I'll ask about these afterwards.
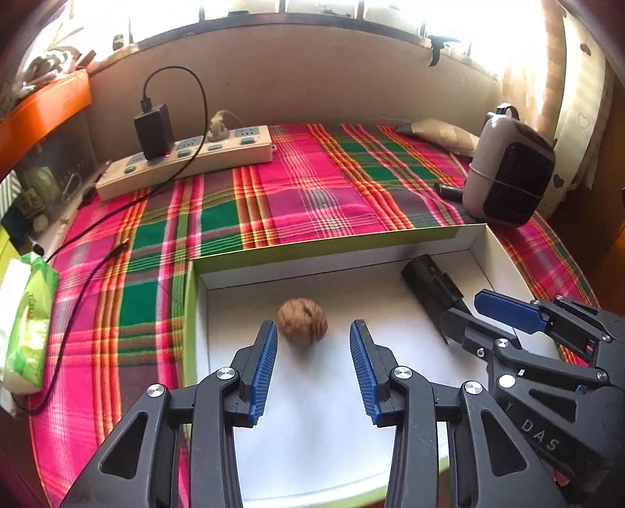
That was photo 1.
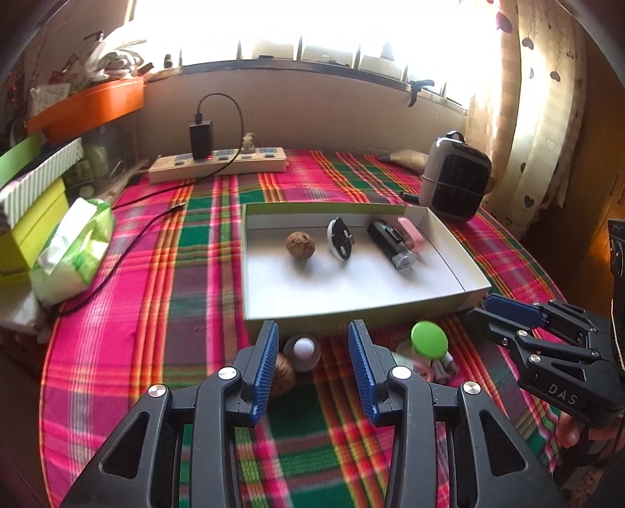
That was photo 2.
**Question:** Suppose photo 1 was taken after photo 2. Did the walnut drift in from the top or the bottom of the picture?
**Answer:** the top

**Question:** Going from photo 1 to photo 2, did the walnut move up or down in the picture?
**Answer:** up

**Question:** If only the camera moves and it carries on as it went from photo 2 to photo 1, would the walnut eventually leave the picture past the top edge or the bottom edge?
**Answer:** the bottom edge

